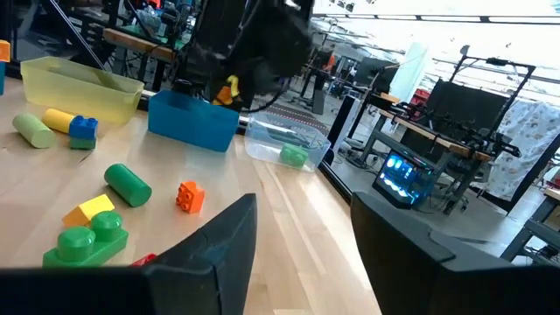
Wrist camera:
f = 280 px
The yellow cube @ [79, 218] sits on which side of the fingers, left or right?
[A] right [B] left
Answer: B
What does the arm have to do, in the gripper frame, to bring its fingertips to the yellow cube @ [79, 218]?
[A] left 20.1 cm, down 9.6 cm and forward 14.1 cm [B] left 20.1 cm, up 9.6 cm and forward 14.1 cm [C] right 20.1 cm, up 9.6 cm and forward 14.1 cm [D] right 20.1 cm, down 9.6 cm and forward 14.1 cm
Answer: A
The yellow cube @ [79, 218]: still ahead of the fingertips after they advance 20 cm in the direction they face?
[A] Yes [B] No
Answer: B
